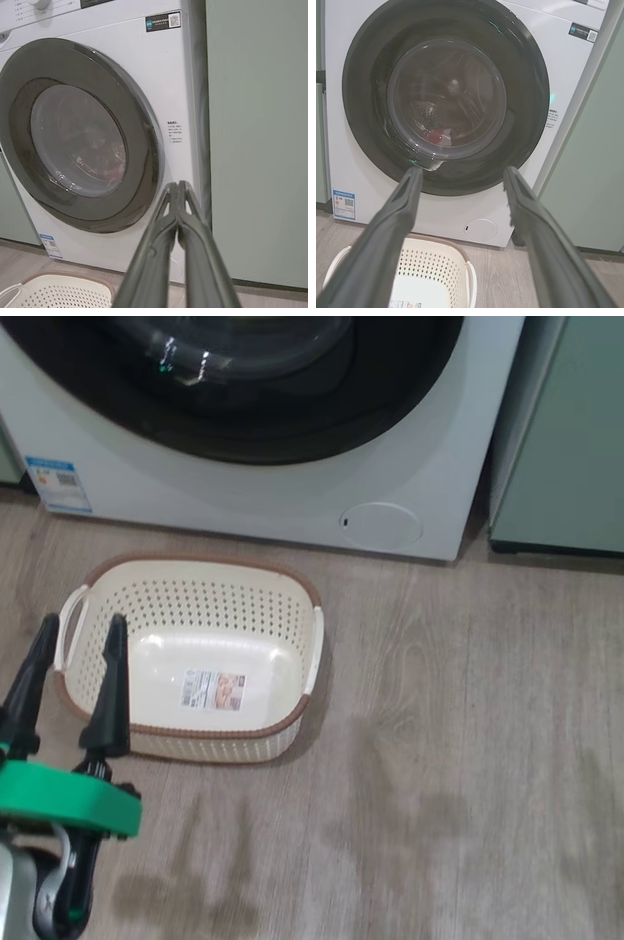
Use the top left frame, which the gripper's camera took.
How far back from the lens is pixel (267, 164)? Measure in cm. About 41.9 cm from the camera.
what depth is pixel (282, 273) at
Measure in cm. It's 51.3 cm away.
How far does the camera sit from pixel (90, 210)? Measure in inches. That's 24.2 in.
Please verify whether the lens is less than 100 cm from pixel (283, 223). yes
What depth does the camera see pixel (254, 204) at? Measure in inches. Around 18.2 in.
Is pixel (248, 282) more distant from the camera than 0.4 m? yes
